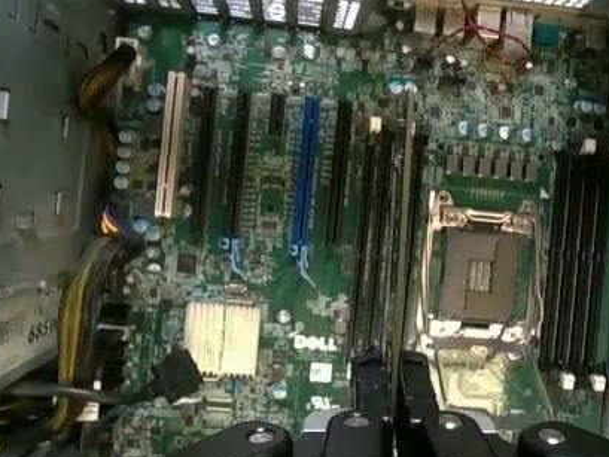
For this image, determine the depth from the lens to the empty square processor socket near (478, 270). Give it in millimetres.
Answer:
~366 millimeters
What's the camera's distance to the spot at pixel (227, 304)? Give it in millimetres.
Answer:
~361 millimeters
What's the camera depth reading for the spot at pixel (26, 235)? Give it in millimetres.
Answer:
~271 millimeters
